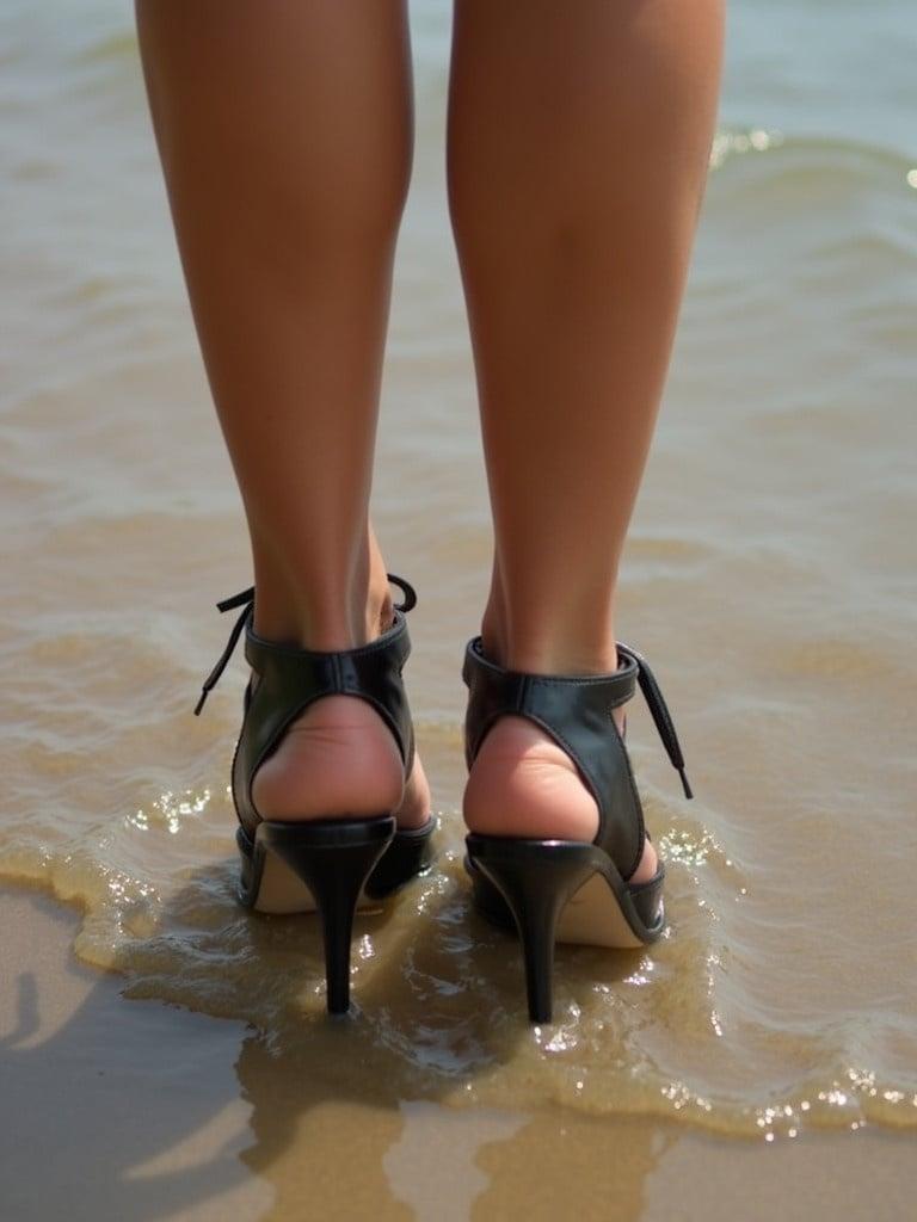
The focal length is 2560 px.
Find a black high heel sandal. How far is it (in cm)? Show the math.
Location: (319, 845)
Edge pixels: (253, 588), (338, 1013)
Span in the image = sqrt((338 - 253)**2 + (1013 - 588)**2) = 433 px
True span ~ 19.6 cm
Distance from the camera = focal length * true span / span in the image = 2560 * 19.6 / 433 = 115.9 cm
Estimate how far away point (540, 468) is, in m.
1.11
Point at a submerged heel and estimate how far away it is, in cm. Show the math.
Location: (332, 881)
Edge pixels: (326, 820), (344, 1013)
Span in the image = sqrt((344 - 326)**2 + (1013 - 820)**2) = 194 px
True span ~ 8.5 cm
Distance from the camera = focal length * true span / span in the image = 2560 * 8.5 / 194 = 112.2 cm
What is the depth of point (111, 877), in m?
1.29
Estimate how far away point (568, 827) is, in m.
1.12
